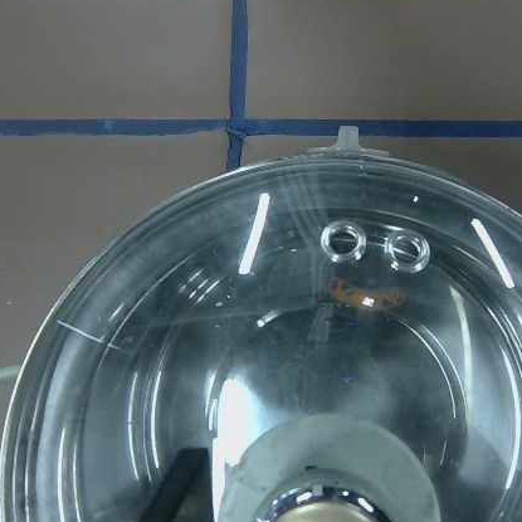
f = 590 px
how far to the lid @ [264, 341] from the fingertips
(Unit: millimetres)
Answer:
151
